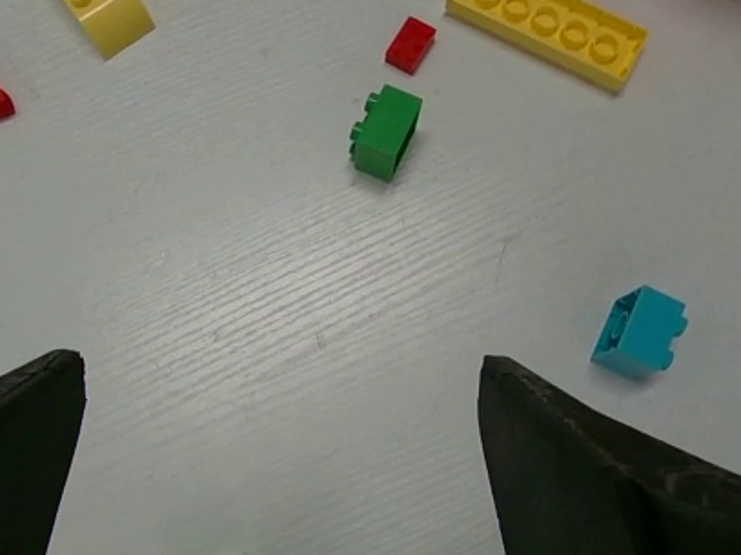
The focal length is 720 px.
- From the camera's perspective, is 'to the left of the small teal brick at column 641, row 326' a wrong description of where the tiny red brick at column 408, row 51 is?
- no
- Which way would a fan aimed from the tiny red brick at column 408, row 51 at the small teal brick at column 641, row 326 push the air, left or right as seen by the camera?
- right
